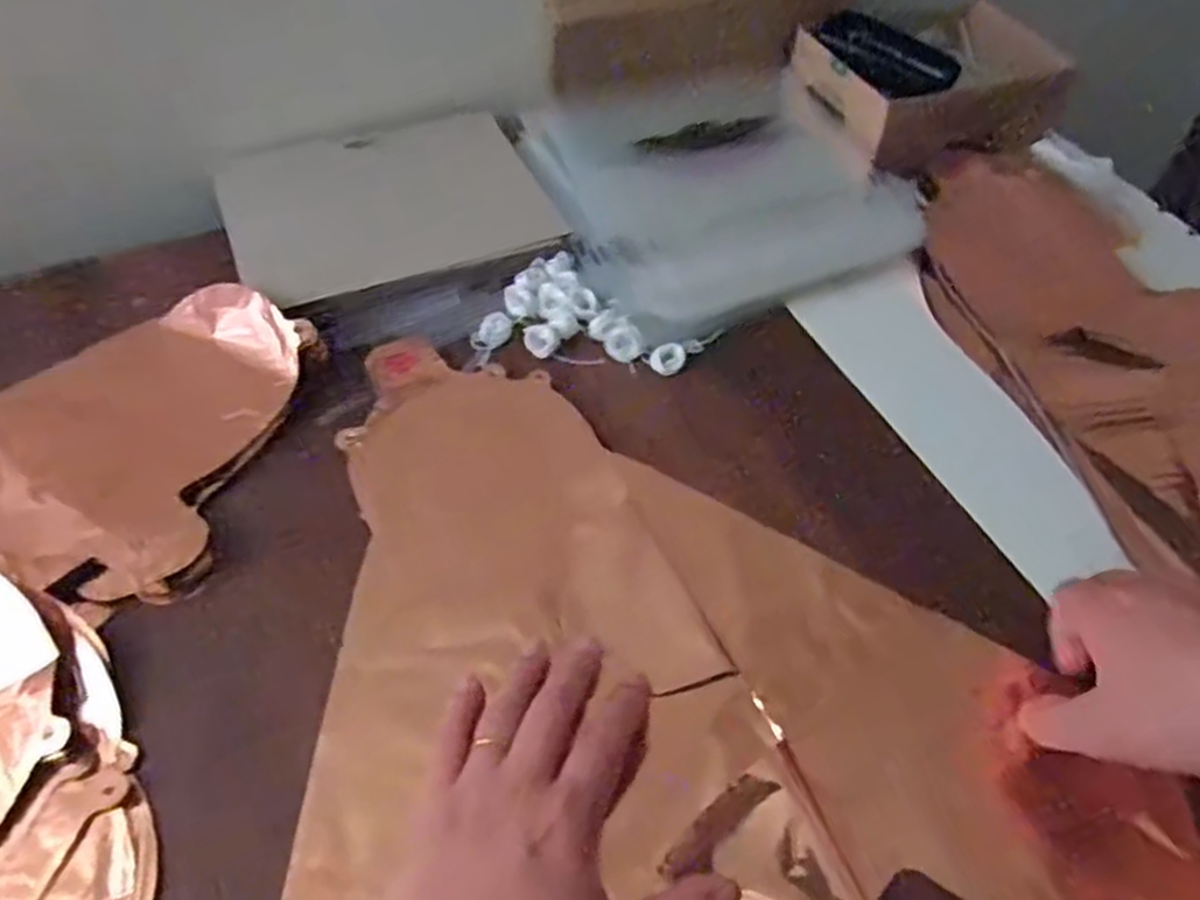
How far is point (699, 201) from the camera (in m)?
0.572
